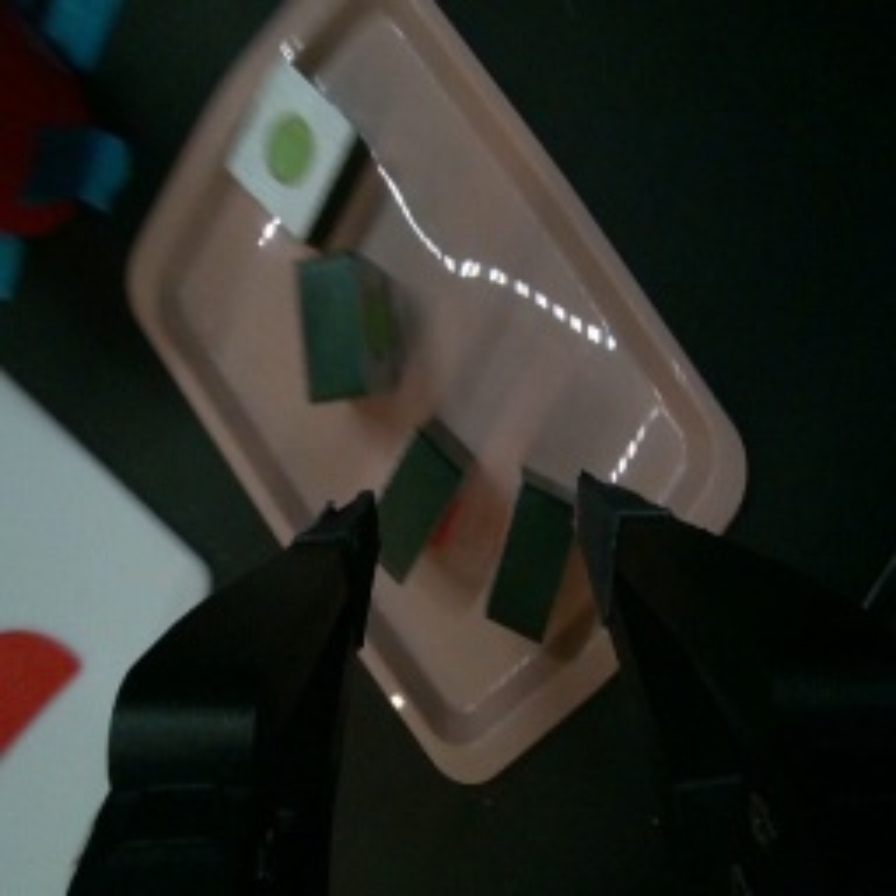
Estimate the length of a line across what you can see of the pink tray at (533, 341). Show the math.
True size ≈ 15.3 cm
Opposite edges: (245, 487), (603, 242)
Size in pixels = √((603 − 245)² + (487 − 242)²) = 434 px
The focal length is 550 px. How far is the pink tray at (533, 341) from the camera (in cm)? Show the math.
Distance = focal length × true size ÷ size in pixels = 550 × 15.3 ÷ 434 = 19.4 cm
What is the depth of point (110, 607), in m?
0.23
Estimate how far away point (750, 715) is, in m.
0.08
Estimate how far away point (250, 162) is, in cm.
19.5
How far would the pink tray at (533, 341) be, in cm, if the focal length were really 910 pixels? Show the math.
Distance = focal length × true size ÷ size in pixels = 910 × 15.3 ÷ 434 = 32.1 cm
